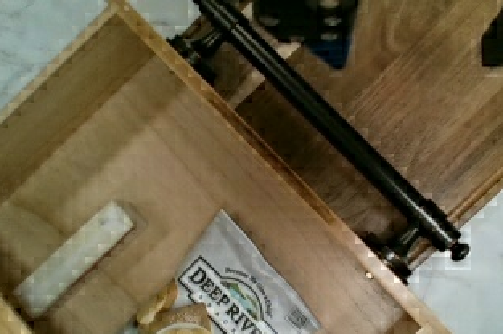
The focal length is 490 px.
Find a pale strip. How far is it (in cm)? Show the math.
Pixel: (74, 257)
Opposite edges: (23, 306), (125, 208)
Size in pixels = √((125 - 23)² + (306 - 208)²) = 141 px
Physical size ≈ 11.5 cm
Depth = focal length · physical size / size in pixels = 490 · 11.5 / 141 = 40.0 cm
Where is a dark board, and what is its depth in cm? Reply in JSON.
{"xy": [468, 105], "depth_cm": 45.3}
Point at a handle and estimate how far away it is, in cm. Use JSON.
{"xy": [331, 129], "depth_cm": 39.1}
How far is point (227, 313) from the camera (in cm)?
40.6
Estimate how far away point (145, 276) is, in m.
0.447
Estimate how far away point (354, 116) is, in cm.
46.1
